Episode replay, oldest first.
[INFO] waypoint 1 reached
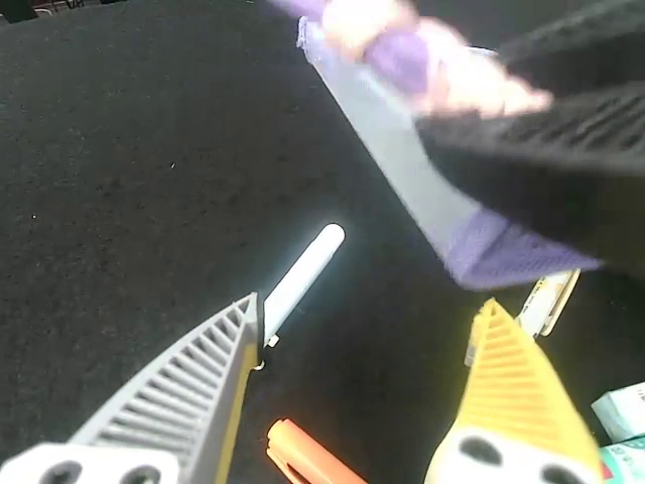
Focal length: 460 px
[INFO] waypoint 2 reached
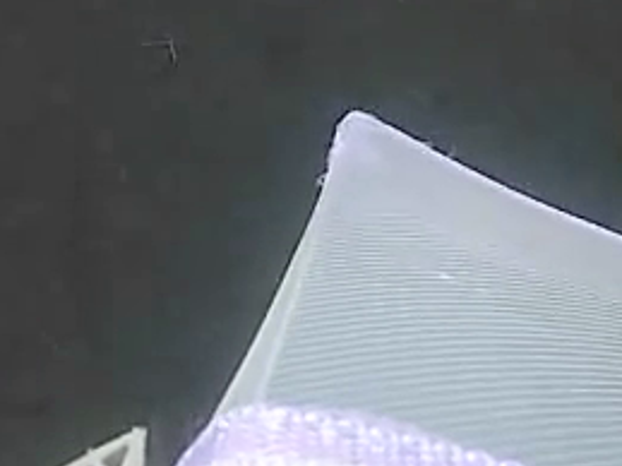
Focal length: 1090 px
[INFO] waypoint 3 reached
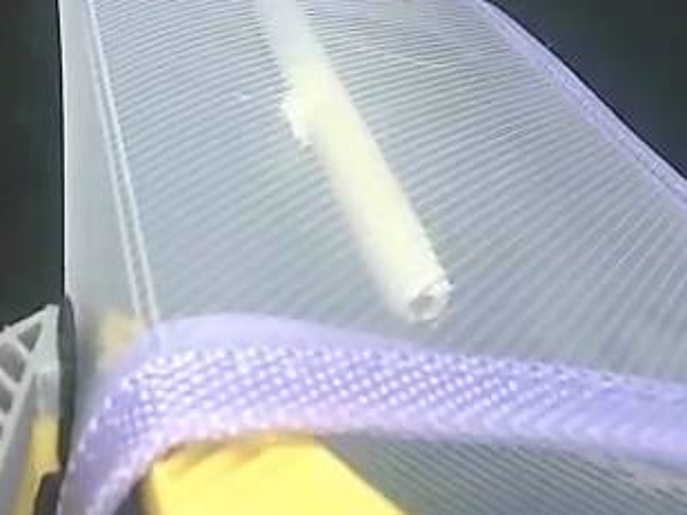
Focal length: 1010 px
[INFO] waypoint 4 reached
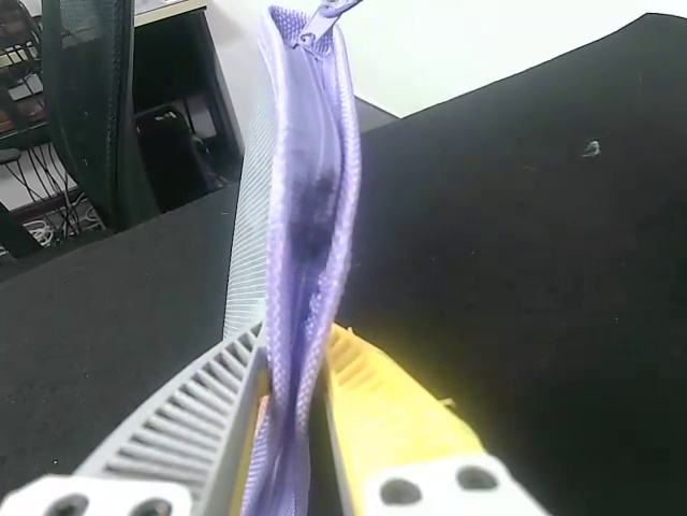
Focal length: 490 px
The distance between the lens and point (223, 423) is 92 millimeters.
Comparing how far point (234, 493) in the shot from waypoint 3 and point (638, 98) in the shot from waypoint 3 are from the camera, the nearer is point (234, 493) in the shot from waypoint 3.
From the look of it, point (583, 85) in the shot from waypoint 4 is 534 millimeters from the camera.
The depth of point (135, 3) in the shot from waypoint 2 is 302 millimeters.
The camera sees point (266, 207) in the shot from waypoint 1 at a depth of 257 millimeters.
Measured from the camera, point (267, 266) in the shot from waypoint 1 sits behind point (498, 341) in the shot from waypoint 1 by 119 millimeters.
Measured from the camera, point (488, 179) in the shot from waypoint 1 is 84 millimeters away.
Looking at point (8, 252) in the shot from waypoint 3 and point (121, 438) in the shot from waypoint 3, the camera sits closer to point (121, 438) in the shot from waypoint 3.
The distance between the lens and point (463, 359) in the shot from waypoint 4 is 293 millimeters.
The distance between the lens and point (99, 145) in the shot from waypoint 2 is 296 millimeters.
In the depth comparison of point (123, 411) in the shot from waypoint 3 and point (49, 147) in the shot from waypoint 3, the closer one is point (123, 411) in the shot from waypoint 3.
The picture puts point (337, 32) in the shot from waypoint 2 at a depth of 303 millimeters.
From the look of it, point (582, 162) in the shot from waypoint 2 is 298 millimeters from the camera.
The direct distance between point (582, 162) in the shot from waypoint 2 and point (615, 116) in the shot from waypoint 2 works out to 16 millimeters.
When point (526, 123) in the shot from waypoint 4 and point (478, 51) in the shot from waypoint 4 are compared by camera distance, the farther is point (478, 51) in the shot from waypoint 4.
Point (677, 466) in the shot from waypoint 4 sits 226 millimeters from the camera.
